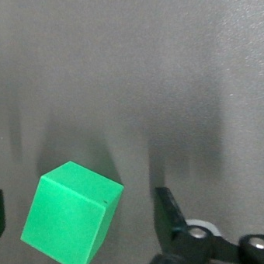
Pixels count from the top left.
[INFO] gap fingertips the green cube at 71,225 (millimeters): 29
